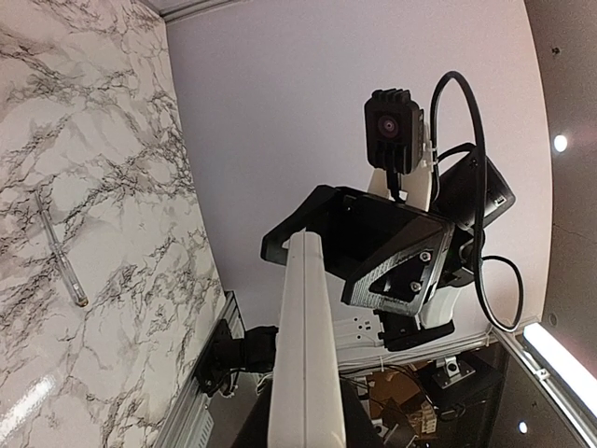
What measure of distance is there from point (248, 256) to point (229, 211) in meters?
0.119

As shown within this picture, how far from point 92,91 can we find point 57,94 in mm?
76

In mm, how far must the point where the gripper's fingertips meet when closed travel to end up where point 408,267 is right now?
120

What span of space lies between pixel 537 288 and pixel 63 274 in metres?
1.094

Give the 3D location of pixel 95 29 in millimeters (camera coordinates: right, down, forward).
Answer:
(-311, -300, 332)

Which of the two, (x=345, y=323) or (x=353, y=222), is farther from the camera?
(x=345, y=323)

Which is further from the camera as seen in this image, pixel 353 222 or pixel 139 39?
pixel 139 39

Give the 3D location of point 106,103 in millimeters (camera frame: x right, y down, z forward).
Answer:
(-288, -186, 372)

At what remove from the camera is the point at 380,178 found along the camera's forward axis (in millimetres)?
237

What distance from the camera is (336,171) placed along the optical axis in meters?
0.708

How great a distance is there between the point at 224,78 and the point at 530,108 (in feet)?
2.575

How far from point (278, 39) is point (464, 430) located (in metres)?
4.490

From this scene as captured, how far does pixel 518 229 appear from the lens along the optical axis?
725 millimetres

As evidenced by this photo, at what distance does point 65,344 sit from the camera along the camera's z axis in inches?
9.59

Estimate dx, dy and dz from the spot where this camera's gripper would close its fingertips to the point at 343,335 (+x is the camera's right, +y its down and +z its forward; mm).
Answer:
(69, 133, 445)

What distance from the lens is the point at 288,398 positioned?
0.210 ft

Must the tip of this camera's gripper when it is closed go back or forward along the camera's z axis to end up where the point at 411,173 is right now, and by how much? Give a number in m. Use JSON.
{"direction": "forward", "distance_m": 0.123}

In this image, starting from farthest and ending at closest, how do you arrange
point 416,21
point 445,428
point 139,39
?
point 445,428 > point 416,21 > point 139,39

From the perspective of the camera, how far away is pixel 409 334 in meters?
0.504

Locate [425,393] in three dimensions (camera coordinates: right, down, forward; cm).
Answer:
(35.5, 47.5, 79.1)

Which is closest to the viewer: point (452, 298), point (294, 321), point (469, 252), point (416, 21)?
point (294, 321)

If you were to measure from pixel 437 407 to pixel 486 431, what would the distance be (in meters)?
3.923

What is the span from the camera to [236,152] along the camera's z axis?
0.701 metres

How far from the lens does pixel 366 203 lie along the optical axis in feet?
0.722

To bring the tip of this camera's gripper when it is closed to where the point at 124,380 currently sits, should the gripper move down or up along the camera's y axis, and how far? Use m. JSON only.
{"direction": "down", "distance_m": 0.133}

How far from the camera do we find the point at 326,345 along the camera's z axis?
83 millimetres

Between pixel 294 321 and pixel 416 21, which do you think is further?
pixel 416 21
